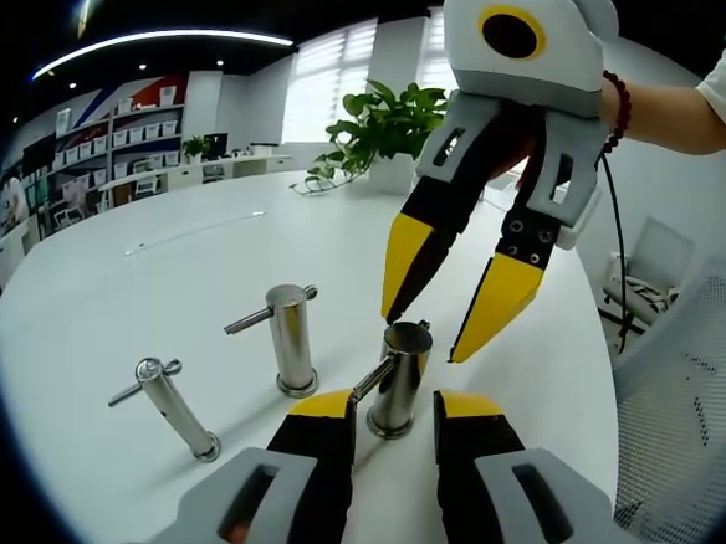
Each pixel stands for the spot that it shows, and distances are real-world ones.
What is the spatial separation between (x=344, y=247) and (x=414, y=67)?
8.940 ft

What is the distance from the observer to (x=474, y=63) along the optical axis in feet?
0.275

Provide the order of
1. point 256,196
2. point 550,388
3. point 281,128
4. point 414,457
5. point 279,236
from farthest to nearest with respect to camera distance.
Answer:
point 281,128
point 256,196
point 279,236
point 550,388
point 414,457

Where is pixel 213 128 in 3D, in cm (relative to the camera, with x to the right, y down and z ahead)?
(-299.3, -276.6, 394.8)

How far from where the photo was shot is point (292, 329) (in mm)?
120

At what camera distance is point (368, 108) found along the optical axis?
67.8 centimetres

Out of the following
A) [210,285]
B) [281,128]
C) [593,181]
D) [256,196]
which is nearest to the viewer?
[593,181]

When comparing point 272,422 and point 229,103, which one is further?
point 229,103

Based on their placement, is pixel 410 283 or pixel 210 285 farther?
pixel 210 285

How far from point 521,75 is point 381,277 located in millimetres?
231

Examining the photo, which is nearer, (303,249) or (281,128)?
(303,249)

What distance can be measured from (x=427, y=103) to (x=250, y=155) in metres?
3.067

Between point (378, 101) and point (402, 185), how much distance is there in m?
0.275

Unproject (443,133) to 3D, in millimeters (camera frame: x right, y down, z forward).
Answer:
(39, -70, 115)

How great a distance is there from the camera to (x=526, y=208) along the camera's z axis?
0.282 feet

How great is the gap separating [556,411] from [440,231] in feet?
0.485

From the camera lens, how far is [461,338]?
9.2 cm

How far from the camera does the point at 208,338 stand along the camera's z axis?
0.561ft

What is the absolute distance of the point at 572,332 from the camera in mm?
203

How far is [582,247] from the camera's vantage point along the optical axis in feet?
5.207

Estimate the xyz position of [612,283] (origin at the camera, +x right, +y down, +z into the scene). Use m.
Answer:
(1.449, 0.061, 1.019)

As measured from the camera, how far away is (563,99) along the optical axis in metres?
0.071

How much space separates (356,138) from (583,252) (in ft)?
6.705
